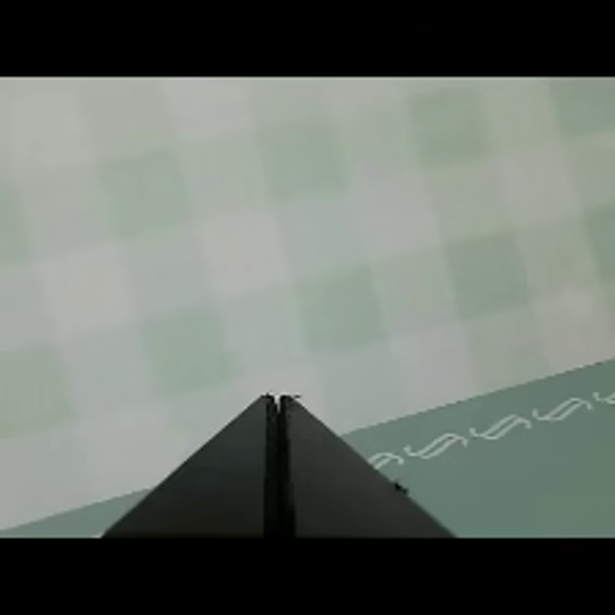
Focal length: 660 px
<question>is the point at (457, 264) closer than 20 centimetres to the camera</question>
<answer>no</answer>
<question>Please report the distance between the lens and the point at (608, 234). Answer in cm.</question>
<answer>I'd say 34.8 centimetres.</answer>
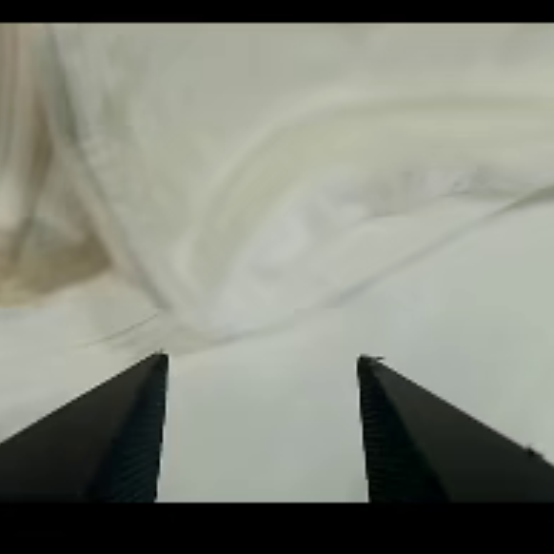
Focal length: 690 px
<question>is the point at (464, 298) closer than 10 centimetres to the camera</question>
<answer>no</answer>
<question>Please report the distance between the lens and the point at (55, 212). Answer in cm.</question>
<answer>I'd say 18.7 centimetres.</answer>
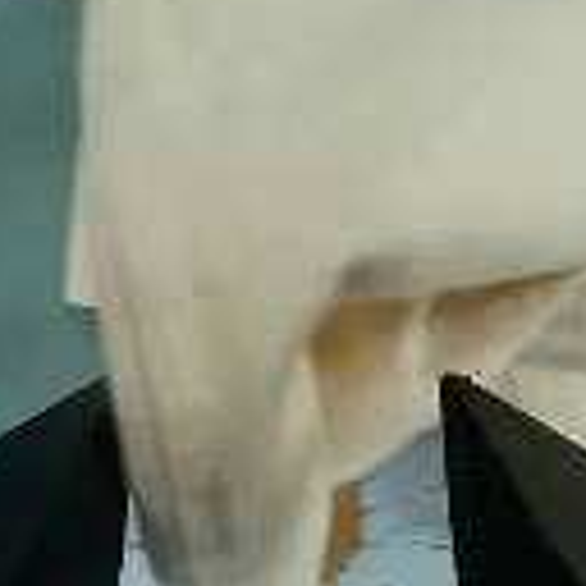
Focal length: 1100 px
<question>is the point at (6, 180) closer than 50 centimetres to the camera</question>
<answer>yes</answer>
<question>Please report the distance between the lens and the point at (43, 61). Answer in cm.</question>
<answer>I'd say 22.4 centimetres.</answer>
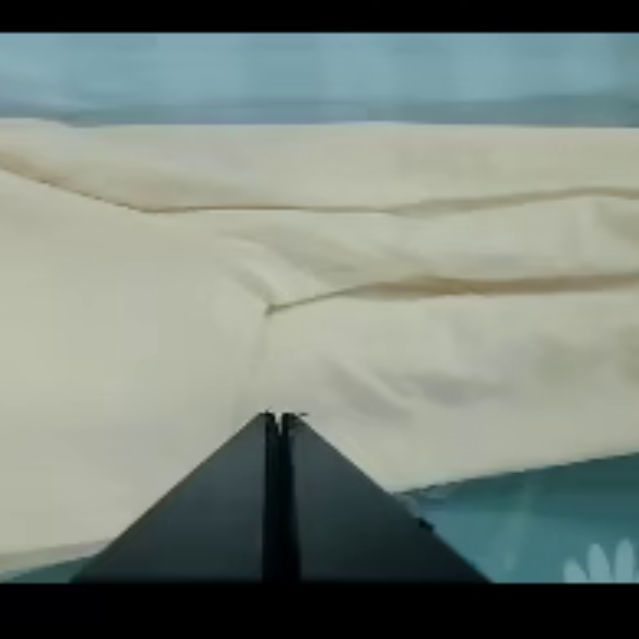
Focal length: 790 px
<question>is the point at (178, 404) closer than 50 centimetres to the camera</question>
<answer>yes</answer>
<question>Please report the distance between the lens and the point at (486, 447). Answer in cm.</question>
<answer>I'd say 38.2 centimetres.</answer>
